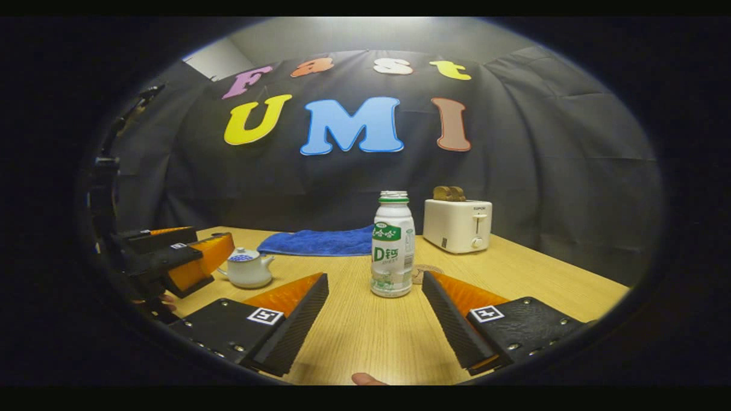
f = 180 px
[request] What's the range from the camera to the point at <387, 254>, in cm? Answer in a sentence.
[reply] The camera is 24 cm from the point at <387, 254>.
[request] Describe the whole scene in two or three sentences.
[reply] A light wooden table holds a small teapot, a white and green bottle, a blue cloth and a white toaster with something brown sticking out of its top. Black and orange gripper jaws reach in from the lower edge, and another similar gripper is visible on the left. Behind the table, colourful letters hang on a dark cloth backdrop.
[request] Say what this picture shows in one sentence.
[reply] It shows a fisheye view of a gripper facing a tabletop with a few kitchen items, in front of a dark backdrop with colourful letters.
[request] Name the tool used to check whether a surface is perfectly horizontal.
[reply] A spirit level
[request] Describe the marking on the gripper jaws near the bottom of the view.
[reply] Each jaw carries a square black and white marker tag.
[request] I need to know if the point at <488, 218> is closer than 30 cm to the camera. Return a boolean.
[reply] false
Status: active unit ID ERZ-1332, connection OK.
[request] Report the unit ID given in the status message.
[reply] ERZ-1332
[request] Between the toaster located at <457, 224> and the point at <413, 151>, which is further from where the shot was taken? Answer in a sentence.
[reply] The point at <413, 151> is further.
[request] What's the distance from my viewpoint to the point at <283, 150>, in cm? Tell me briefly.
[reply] Looks like 61 cm.
